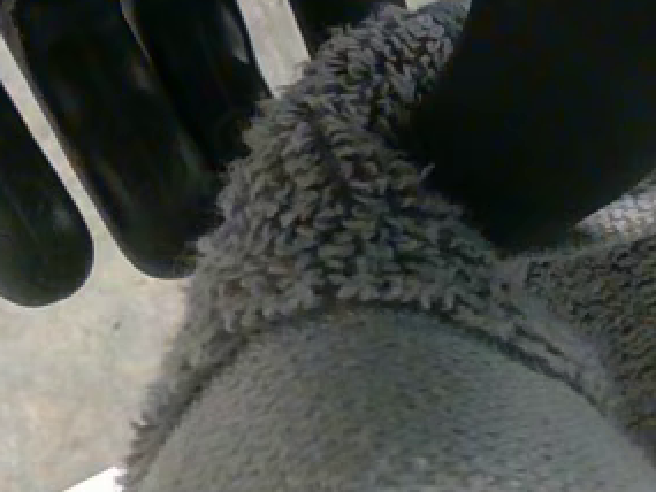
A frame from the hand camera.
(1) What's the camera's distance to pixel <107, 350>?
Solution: Approximately 68 centimeters
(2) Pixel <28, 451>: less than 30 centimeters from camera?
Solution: No
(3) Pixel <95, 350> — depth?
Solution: Approximately 68 centimeters
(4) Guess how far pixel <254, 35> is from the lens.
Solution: Approximately 70 centimeters
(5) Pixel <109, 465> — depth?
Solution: Approximately 69 centimeters
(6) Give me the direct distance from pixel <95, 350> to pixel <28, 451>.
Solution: Approximately 9 centimeters
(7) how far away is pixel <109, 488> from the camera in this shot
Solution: Approximately 65 centimeters
